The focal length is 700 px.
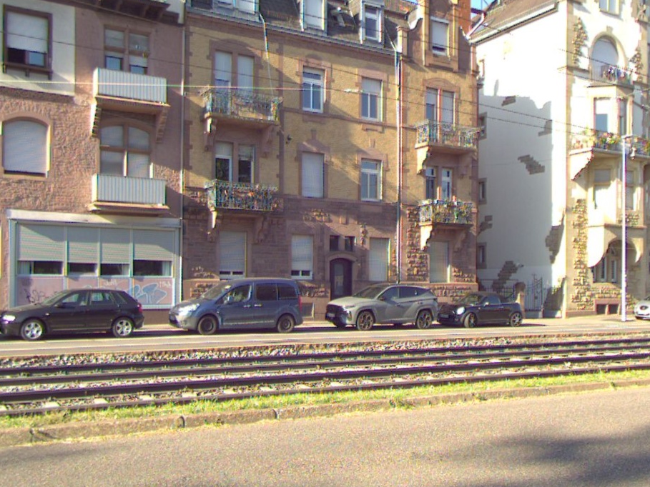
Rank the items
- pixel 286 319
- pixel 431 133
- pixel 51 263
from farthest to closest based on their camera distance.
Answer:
pixel 431 133
pixel 51 263
pixel 286 319

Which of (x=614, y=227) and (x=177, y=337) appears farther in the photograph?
(x=614, y=227)

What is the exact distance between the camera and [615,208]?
37592 mm

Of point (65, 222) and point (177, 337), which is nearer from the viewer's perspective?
point (177, 337)

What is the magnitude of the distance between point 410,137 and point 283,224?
7.58m

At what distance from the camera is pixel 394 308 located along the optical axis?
25931 mm

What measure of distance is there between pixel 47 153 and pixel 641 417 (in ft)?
72.1

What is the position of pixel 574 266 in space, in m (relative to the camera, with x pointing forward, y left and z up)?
(37.31, -13.19, -1.20)

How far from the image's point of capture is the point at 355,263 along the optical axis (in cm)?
3072

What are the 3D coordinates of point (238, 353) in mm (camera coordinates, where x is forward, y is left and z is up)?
(14453, 1792, -2189)

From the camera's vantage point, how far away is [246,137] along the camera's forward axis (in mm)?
28303

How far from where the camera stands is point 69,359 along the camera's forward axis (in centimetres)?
1339

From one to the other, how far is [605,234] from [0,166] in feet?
95.1

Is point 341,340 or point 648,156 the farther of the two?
point 648,156

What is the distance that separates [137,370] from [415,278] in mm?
21399

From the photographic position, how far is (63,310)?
65.8 feet

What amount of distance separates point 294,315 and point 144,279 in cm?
623

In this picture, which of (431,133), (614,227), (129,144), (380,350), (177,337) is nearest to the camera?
(380,350)

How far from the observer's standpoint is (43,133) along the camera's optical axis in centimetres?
2463

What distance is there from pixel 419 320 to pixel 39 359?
52.6 ft

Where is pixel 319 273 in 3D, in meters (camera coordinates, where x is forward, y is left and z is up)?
(29.88, 0.24, -1.21)

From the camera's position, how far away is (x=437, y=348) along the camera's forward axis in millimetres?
17028

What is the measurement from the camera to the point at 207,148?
89.7 feet
